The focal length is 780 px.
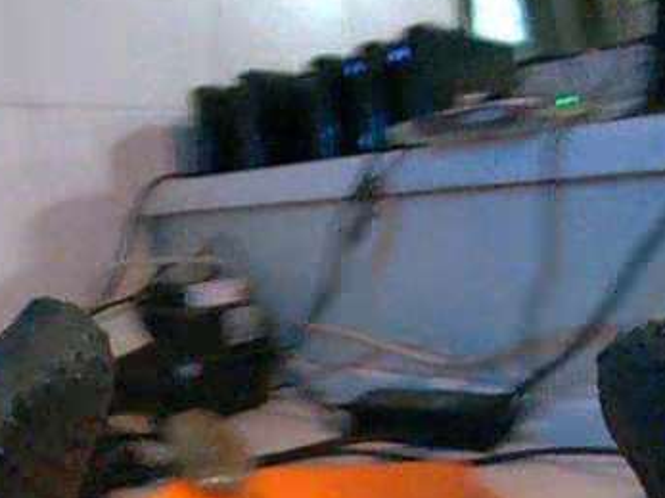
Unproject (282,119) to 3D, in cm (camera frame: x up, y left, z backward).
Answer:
(13.7, 5.4, -82.4)

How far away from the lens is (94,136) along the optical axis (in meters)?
0.86

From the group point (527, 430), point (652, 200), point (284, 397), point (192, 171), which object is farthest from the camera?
point (192, 171)

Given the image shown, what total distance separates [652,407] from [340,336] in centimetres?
62.4

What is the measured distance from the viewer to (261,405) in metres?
0.73

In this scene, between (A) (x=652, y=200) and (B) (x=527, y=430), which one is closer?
(A) (x=652, y=200)

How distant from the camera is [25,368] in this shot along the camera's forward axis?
0.256ft

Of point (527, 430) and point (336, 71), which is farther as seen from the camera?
point (336, 71)

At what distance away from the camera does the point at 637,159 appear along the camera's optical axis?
501 millimetres

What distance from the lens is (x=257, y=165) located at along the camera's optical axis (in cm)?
81.7

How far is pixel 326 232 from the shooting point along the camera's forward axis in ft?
2.36

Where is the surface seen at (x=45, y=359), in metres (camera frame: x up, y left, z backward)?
(-0.012, 0.031, -0.082)

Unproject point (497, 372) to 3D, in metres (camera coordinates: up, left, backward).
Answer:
(-0.096, -0.127, -0.592)

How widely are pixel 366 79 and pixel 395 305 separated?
0.733 feet

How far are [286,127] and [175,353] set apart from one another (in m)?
0.27

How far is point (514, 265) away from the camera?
1.878 ft

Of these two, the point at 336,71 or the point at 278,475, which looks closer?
the point at 278,475

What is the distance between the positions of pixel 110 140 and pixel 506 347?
1.724ft

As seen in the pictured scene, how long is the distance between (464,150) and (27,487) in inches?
21.05

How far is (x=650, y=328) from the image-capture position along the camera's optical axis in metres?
0.10

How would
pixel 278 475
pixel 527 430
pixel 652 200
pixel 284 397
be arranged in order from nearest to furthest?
pixel 278 475 → pixel 652 200 → pixel 527 430 → pixel 284 397

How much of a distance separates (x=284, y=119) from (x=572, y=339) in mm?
411

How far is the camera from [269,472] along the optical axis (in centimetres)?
40.7
